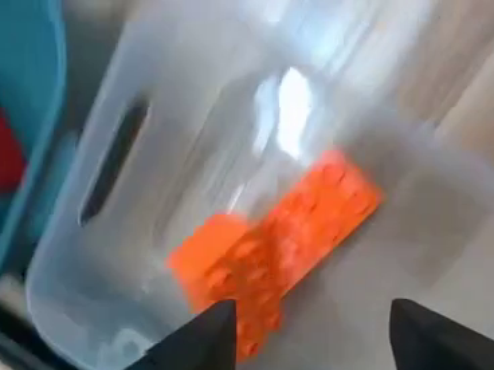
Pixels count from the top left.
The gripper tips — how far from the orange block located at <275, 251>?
74 millimetres.
